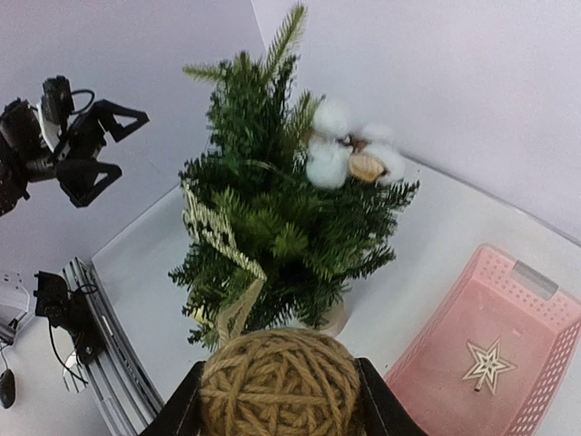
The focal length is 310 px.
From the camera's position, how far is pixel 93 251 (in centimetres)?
71.3

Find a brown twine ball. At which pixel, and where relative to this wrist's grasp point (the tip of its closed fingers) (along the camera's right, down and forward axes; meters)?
[280, 383], offset (0.000, -0.010, -0.021)

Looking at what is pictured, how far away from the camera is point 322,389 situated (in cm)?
7.2

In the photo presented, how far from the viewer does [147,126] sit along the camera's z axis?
67.9 centimetres

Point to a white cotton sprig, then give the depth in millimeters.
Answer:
(346, 153), 215 millimeters

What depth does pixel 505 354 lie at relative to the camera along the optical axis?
0.358 meters

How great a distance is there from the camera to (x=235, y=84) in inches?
8.66

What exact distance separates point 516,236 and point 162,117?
81.6cm

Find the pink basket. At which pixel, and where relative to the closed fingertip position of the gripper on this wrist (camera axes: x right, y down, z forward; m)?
(531,313), offset (0.399, 0.101, 0.285)

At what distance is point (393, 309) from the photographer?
0.463m

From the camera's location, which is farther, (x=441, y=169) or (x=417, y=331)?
(x=441, y=169)

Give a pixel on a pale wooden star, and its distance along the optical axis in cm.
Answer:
(487,364), 35.8 cm

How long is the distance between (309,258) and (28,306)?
1.824 ft

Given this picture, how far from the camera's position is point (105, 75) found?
0.550 m

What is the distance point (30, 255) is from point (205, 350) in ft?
1.689

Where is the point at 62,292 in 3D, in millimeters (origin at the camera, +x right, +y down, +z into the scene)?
(-430, 142, 489)

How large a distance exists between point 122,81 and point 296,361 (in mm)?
710

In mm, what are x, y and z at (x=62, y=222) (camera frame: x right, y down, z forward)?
(-534, 8, 622)

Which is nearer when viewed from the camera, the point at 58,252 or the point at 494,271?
the point at 494,271

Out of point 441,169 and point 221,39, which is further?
point 221,39

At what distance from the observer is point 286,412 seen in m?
0.068
